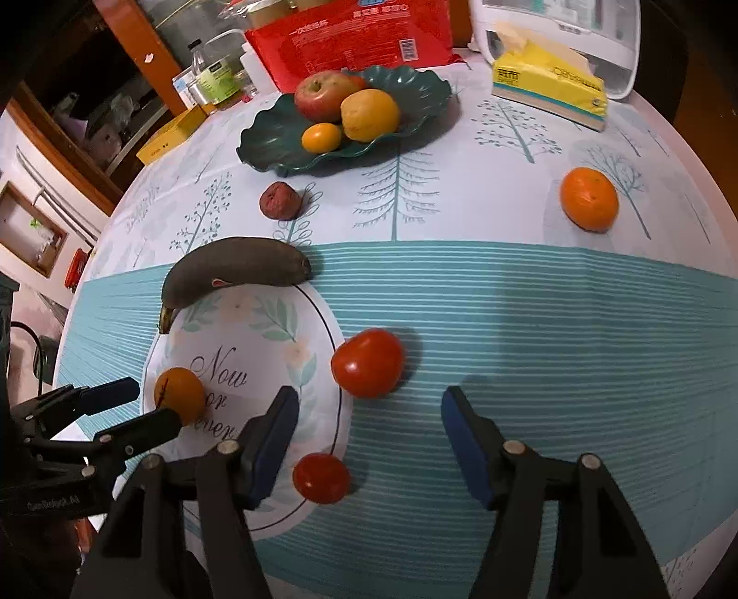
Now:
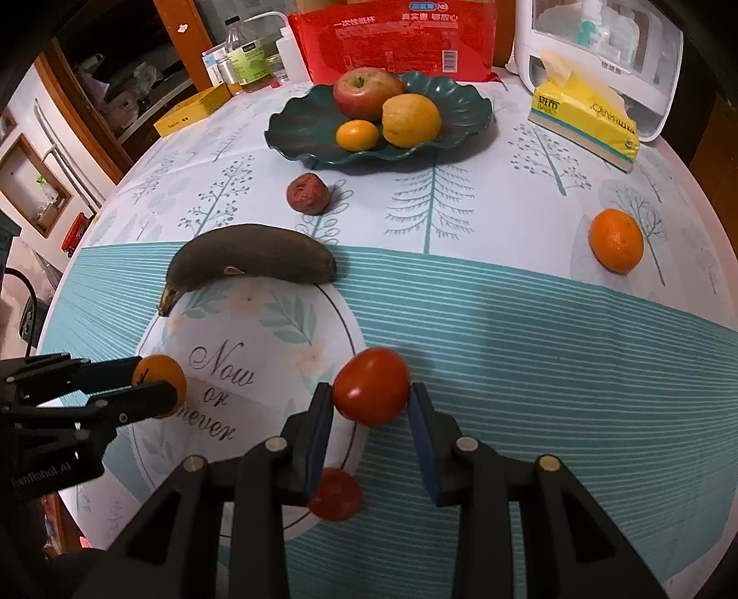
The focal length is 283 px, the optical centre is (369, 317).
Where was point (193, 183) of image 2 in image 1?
[179, 206]
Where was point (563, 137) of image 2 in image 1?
[529, 106]
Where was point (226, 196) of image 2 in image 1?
[209, 214]
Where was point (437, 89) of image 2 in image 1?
[398, 79]
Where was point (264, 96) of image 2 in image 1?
[237, 113]
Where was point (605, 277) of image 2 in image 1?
[581, 237]
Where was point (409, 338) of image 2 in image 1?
[382, 323]
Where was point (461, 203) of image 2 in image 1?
[425, 187]
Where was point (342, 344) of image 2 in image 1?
[322, 337]
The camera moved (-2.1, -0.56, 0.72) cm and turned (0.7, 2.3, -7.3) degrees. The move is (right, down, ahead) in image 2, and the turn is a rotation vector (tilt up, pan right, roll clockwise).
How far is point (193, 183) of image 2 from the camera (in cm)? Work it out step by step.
Same point in image 1: (179, 206)
Lens distortion: too large to triangulate
Depth by eye: about 27.0 cm
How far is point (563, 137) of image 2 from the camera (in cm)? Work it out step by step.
Same point in image 1: (529, 106)
Lens distortion: too large to triangulate
Depth by eye: about 21.4 cm
